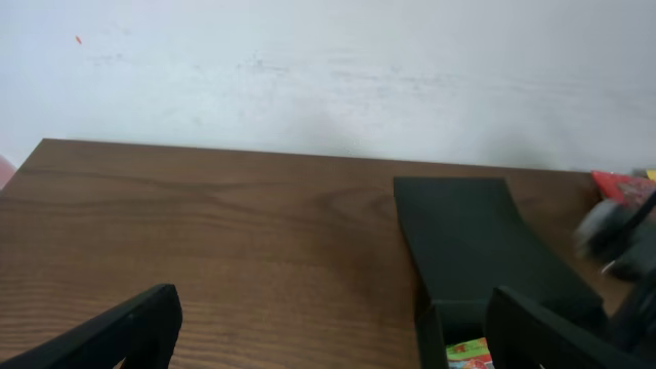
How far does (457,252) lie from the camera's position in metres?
0.449

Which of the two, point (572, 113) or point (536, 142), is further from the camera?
point (536, 142)

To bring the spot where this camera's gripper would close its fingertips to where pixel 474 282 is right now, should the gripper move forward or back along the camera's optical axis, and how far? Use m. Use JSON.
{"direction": "forward", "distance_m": 0.305}

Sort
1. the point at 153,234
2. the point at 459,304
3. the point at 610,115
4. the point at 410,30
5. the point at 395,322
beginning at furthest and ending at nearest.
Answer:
the point at 610,115 > the point at 153,234 > the point at 410,30 > the point at 395,322 > the point at 459,304

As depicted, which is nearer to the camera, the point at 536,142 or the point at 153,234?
the point at 153,234

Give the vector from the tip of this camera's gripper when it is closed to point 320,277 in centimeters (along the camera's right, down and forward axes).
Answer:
(-1.4, 9.7, 37.3)

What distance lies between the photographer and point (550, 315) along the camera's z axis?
0.242ft

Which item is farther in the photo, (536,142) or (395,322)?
(536,142)

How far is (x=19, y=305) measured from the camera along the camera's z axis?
43.1cm

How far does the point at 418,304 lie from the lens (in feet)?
1.475

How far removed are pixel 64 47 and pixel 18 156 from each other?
0.341 meters

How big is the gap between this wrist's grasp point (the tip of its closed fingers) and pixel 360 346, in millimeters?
364

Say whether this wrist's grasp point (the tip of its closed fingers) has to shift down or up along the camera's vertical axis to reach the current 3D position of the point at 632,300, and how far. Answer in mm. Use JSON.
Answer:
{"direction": "down", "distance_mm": 61}

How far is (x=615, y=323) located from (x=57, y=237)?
2.222 feet

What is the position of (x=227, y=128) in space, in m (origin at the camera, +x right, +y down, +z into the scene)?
(-0.190, -0.103, 0.611)

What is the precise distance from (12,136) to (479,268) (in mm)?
884

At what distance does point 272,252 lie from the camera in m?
0.488

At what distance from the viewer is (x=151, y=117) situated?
0.603m

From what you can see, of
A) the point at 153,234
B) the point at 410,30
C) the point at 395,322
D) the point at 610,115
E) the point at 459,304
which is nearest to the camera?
the point at 459,304

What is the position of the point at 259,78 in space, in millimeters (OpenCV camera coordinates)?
(-114, -171, 535)

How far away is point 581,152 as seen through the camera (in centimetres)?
59.3

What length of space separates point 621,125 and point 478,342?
1.472 ft

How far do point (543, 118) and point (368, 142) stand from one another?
294 millimetres

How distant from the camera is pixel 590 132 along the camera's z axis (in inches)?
22.11

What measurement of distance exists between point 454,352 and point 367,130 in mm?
365

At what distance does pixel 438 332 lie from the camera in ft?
1.190

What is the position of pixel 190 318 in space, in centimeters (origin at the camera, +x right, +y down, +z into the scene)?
(-18.2, 17.3, 42.8)
